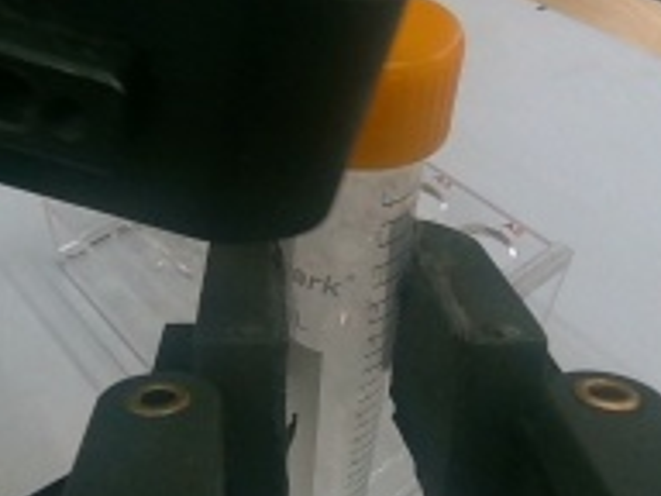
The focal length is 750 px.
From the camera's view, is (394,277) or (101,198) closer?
(101,198)

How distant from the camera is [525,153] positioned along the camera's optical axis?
1.121ft

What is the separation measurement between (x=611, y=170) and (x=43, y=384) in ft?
0.82

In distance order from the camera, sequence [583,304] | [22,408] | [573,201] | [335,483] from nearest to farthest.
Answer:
[335,483] < [22,408] < [583,304] < [573,201]

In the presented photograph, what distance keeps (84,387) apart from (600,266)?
0.19 metres

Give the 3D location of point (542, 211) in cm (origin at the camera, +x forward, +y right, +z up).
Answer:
(31.3, 8.6, 1.4)

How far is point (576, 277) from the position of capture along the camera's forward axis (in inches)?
11.30

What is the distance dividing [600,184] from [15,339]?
24.4 cm

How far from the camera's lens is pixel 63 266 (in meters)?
0.28

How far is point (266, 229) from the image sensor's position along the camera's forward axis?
6.3 cm

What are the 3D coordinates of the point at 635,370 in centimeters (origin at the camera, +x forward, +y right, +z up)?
(25.7, 10.3, -4.2)

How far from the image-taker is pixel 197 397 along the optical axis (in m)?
0.07

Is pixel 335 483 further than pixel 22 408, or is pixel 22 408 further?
pixel 22 408

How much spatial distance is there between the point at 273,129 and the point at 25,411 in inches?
8.07

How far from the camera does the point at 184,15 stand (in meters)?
0.05

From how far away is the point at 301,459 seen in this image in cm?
10.7

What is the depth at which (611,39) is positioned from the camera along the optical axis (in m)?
0.42

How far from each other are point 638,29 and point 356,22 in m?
0.47

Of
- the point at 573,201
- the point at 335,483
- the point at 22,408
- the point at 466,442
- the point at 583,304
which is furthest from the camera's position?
the point at 573,201

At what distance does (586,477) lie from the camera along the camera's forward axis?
0.06 metres

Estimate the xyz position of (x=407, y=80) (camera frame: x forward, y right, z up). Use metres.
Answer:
(0.068, 0.007, 0.015)

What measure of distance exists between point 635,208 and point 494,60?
11.9 cm
